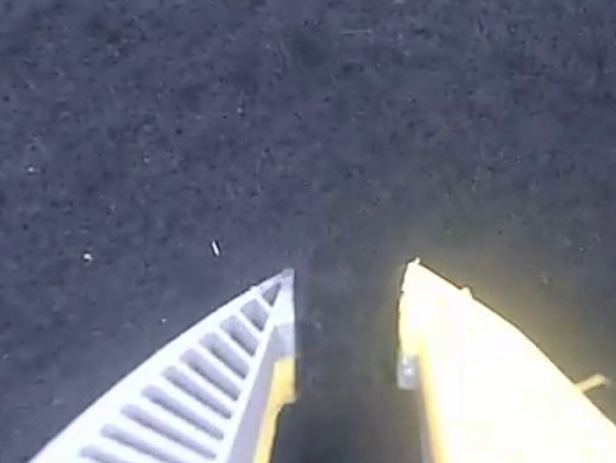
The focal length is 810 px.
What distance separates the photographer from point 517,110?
162 millimetres

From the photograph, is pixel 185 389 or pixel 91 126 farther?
pixel 91 126

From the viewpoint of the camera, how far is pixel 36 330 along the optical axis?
5.78 inches

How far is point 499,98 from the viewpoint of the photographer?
0.161 m

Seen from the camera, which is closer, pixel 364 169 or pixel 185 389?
pixel 185 389

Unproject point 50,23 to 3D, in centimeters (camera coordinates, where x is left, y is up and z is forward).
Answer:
(4.7, 3.8, 15.0)

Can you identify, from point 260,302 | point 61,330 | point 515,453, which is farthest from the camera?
point 61,330

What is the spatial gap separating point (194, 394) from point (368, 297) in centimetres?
5.6

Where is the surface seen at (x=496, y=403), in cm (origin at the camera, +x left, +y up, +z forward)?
(-2.3, -2.1, 9.9)

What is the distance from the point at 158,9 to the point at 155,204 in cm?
3.7

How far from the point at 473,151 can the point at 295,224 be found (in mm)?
39

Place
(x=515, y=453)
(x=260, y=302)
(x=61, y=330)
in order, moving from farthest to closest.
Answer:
(x=61, y=330)
(x=260, y=302)
(x=515, y=453)

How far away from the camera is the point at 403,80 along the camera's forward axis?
0.159 m

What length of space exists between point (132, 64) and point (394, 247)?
6.0 cm

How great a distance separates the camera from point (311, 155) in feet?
0.509

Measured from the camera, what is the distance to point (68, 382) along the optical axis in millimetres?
147

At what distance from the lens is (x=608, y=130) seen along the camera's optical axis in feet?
0.540

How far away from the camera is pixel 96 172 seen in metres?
0.150

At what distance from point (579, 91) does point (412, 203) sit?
0.044 metres

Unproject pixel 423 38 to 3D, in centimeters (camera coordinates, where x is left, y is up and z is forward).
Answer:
(-2.3, 3.9, 16.0)

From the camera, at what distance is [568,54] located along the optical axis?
0.539ft

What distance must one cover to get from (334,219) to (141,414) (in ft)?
0.211
